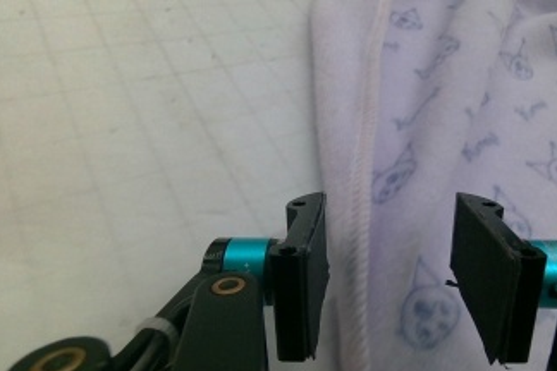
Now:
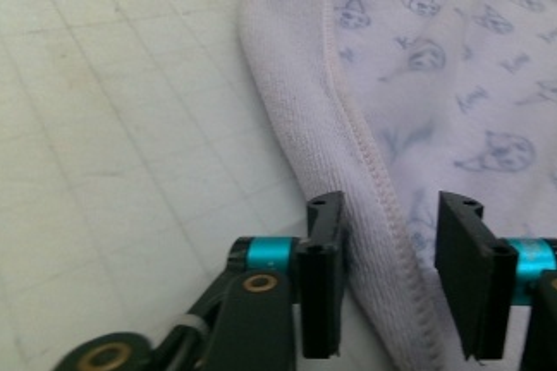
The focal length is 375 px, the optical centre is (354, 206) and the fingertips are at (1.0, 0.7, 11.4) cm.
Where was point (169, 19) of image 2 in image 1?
[257, 65]
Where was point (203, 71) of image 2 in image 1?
[290, 115]
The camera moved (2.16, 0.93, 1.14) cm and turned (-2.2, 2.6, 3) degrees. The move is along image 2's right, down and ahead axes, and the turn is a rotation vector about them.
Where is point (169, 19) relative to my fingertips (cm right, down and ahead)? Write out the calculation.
In image 1: (257, 65)
Lens distortion: small
Without the rotation = (257, 65) rotated by (2.2, -2.6, -3) degrees = (229, 52)
Shift in x = 229 - 169 = 60 px
Pixels from centre = 229 - 354 = -125 px
Depth = (focal length × move right - pixels from centre × move ahead) / shift = (375 × 2.16 - (-125) × 1.14) / 60 = (810 - (-142.5)) / 60 = 952.5 / 60 = 15.9 cm
Right of the camera = (x - centre x) × depth / focal length = (169 - 354) × 15.9 / 375 = -7.8 cm
Down from the camera = (y - centre y) × depth / focal length = (19 - 206) × 15.9 / 375 = -7.9 cm
From the fingertips = (right, down, depth) - fingertips = (-7.8, -7.9, 15.9) - (1.0, 0.7, 11.4) = (-8.8, -8.6, 4.5) cm
Is that point where the fingertips would close? no
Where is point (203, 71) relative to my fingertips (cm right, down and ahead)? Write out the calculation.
In image 1: (290, 115)
Lens distortion: small
Without the rotation = (290, 115) rotated by (2.2, -2.6, -3) degrees = (266, 103)
Shift in x = 266 - 203 = 63 px
Pixels from centre = 266 - 354 = -88 px
Depth = (focal length × move right - pixels from centre × move ahead) / shift = (375 × 2.16 - (-88) × 1.14) / 63 = (810 - (-100.32)) / 63 = 910.32 / 63 = 14.4 cm
Right of the camera = (x - centre x) × depth / focal length = (203 - 354) × 14.4 / 375 = -5.8 cm
Down from the camera = (y - centre y) × depth / focal length = (71 - 206) × 14.4 / 375 = -5.2 cm
From the fingertips = (right, down, depth) - fingertips = (-5.8, -5.2, 14.4) - (1.0, 0.7, 11.4) = (-6.8, -5.9, 3.0) cm
Is that point where the fingertips would close? no
